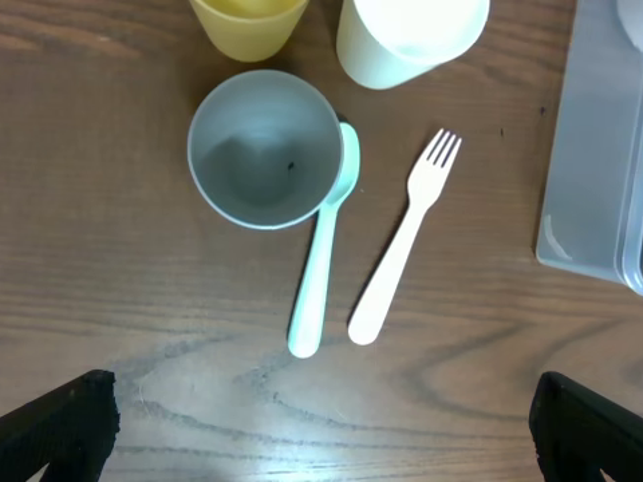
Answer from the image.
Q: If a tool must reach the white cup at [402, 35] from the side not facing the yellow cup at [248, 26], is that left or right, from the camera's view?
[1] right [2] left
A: 1
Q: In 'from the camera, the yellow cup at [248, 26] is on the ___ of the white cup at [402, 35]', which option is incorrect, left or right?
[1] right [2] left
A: 1
